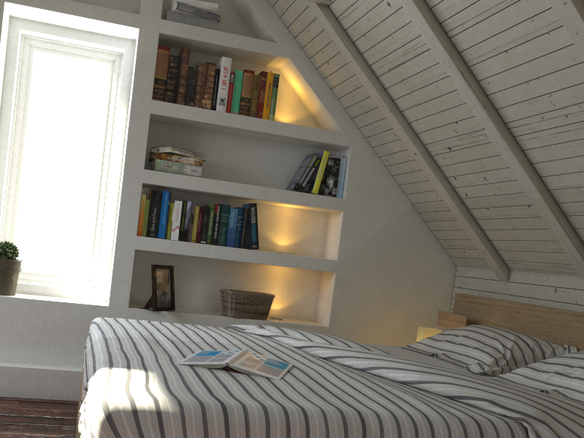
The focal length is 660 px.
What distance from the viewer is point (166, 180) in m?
3.19

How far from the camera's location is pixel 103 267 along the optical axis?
10.8ft

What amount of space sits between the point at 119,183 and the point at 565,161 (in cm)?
205

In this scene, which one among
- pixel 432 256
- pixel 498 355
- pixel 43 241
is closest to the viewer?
pixel 498 355

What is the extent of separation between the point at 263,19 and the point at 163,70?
1.83 feet

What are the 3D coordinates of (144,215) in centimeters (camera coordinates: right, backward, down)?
(-72, -319, -2)

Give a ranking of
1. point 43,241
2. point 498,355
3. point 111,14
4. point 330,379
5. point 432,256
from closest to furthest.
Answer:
point 330,379 → point 498,355 → point 111,14 → point 43,241 → point 432,256

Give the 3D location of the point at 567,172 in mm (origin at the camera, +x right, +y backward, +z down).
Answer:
(963, -2391, -157)

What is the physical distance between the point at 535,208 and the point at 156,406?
189cm

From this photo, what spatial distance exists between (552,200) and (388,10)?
0.95m

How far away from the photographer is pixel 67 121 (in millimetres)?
3409

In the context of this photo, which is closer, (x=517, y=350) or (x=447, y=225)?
(x=517, y=350)

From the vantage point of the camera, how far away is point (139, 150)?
10.4 ft

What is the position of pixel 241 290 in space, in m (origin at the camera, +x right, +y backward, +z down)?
(-0.26, -3.44, 0.38)

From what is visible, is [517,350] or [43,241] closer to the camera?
[517,350]

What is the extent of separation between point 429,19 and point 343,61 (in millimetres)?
779

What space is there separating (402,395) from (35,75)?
261 cm

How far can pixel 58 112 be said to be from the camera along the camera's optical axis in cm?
340

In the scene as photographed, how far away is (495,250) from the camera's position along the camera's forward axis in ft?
10.4

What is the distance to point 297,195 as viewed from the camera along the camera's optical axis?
133 inches

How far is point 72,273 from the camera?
3.39 m

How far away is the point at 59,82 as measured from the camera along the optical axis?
11.2ft

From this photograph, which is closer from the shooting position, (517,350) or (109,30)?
(517,350)
